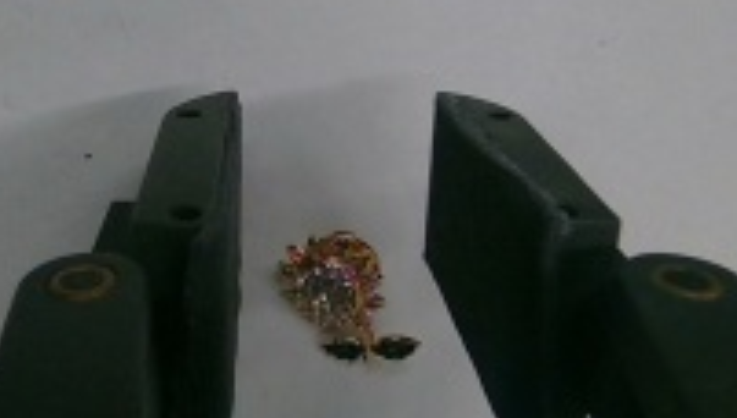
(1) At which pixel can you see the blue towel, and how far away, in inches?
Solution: Blue towel not found
(2) Is the small gold brooch less than 7 inches from the camera?
Solution: Yep
(3) How far does the camera sit from the point at (75, 192) (inches)?
Solution: 4.0 inches
